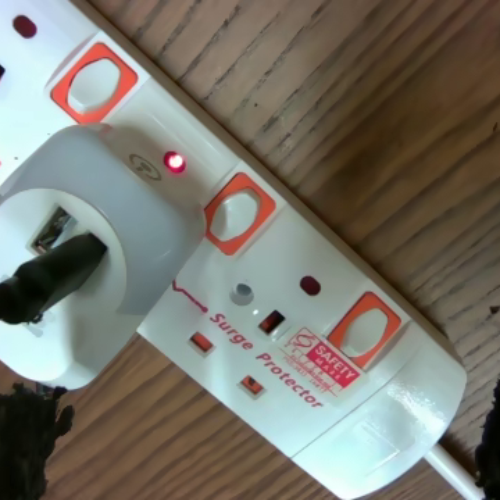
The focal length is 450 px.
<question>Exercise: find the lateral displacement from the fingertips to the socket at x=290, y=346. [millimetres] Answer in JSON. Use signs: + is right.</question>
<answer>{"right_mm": 6}</answer>
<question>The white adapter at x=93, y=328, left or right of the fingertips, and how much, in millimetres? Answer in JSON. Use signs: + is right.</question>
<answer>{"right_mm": -43}</answer>
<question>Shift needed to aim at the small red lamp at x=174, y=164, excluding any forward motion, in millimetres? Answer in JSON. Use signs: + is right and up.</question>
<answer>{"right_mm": -28, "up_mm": 39}</answer>
